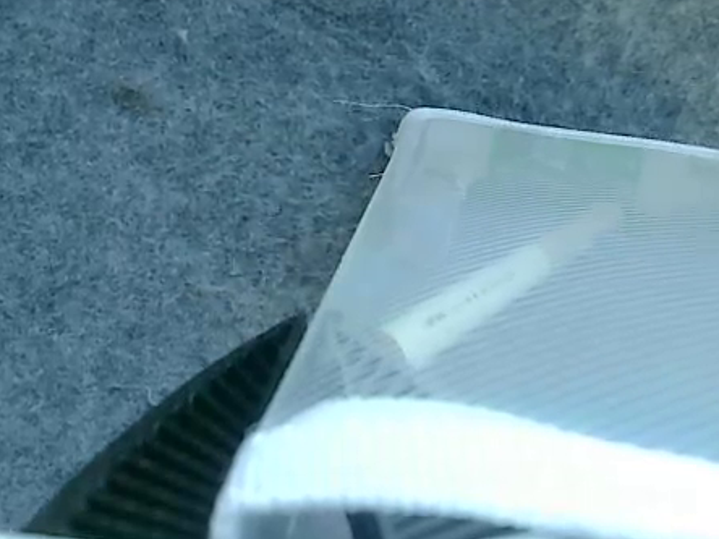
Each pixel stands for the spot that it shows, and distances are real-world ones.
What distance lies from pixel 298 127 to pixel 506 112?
6.7 cm

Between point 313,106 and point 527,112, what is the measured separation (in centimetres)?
6.9

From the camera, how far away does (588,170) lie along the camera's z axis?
247mm

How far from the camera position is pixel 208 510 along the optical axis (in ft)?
0.28

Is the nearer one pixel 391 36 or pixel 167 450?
pixel 167 450

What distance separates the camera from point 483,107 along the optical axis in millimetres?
234

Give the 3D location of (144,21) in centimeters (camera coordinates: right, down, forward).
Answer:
(-6.8, -7.9, 22.7)

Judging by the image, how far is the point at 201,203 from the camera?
0.23 m

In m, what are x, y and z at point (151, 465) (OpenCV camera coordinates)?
(-0.025, 0.023, 0.087)

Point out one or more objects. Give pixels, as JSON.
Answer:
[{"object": "translucent mesh pouch", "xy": [593, 329]}]

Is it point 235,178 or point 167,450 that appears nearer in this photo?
point 167,450

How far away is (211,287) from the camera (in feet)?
0.78

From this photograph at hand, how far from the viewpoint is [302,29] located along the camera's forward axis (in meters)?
0.23

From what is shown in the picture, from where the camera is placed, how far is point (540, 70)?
0.761 feet

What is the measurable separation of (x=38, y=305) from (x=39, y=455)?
50 mm

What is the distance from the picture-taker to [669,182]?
9.71 inches

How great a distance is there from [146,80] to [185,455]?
0.17m
